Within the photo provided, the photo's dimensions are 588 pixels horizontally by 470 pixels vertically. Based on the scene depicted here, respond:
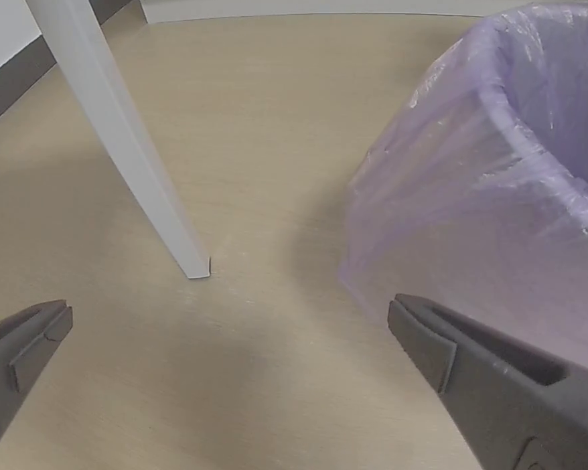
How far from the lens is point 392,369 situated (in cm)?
31.2

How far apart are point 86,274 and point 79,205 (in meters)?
0.118

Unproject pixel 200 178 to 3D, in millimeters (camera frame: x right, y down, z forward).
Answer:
(-122, -72, 445)

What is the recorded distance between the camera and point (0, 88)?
1.819 feet

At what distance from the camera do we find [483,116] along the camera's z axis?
0.431 ft

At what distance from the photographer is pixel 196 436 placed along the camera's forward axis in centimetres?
28.4

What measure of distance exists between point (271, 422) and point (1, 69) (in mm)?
849

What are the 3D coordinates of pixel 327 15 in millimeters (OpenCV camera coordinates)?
(96, -487, 691)

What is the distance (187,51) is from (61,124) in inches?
12.34

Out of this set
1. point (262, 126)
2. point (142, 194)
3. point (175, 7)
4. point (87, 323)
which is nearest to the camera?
point (142, 194)

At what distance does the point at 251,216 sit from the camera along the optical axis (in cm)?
40.7

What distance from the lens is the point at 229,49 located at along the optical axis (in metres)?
0.635

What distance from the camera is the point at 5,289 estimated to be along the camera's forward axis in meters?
0.354

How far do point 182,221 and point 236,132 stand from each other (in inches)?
9.54

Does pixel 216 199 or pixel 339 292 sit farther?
pixel 216 199

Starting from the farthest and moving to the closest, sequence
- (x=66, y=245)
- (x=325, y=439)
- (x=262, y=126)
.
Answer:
(x=262, y=126) > (x=66, y=245) > (x=325, y=439)

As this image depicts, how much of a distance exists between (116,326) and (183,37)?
26.25 inches

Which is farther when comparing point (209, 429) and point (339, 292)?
point (339, 292)

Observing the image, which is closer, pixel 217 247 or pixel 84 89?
pixel 84 89

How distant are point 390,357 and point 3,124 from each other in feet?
2.675

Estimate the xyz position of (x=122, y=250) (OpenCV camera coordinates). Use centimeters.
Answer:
(-20.0, 2.6, 38.8)

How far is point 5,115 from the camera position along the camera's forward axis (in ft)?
1.897

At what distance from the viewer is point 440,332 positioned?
0.085 meters
